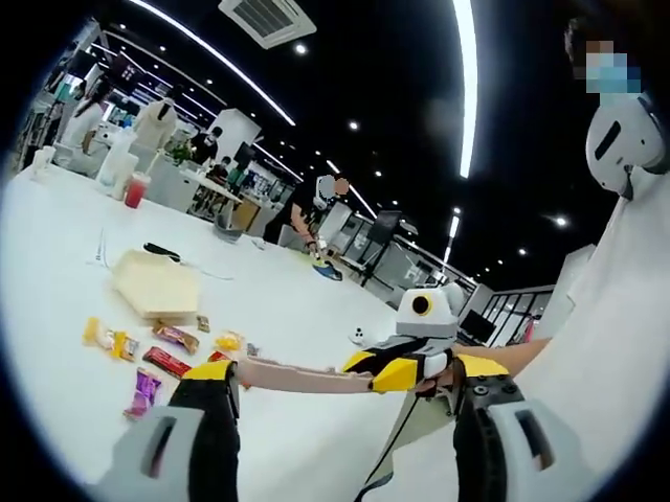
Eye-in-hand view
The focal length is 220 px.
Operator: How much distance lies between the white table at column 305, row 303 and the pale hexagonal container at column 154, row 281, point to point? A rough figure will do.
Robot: 0.6 m
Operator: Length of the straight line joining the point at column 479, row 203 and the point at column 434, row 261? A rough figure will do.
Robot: Just about 2.8 m.
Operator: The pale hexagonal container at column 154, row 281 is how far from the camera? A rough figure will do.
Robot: Maybe 0.3 m.
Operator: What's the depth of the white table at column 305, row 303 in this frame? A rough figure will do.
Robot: Approximately 0.8 m.
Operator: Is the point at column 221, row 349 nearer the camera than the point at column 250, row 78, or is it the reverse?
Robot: Pretty sure it's the point at column 221, row 349.
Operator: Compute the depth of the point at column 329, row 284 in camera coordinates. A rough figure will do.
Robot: It's about 1.3 m away.
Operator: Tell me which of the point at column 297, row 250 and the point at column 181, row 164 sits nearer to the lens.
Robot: The point at column 297, row 250 is in front.
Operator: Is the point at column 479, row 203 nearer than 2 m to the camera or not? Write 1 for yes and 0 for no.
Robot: 0
